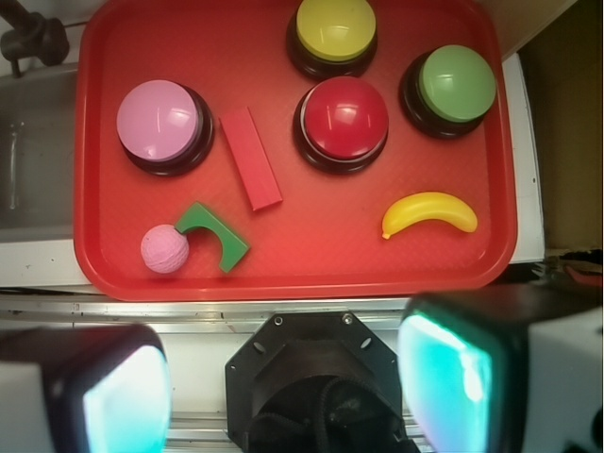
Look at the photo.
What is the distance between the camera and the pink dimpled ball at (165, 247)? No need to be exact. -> 25 cm
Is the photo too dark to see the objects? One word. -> No
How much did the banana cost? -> I can't tell the banana's price from a photo.
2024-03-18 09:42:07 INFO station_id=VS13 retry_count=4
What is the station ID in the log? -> The station ID is VS13.
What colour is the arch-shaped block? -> The arch-shaped block is green.
